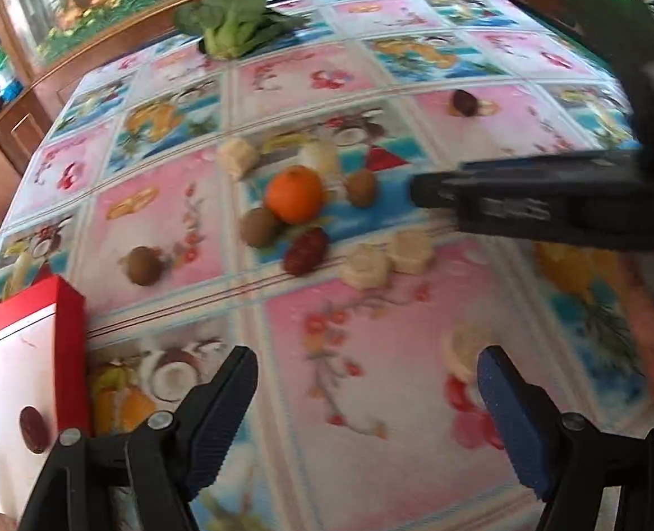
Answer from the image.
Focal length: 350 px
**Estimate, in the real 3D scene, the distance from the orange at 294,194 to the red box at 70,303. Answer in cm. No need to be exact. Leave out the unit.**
15

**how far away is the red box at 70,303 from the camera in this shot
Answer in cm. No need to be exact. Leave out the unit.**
16

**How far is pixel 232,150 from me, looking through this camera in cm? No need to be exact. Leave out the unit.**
21

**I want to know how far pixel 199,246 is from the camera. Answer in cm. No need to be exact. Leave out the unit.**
21

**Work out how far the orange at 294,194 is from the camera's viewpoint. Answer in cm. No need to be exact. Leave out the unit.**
18

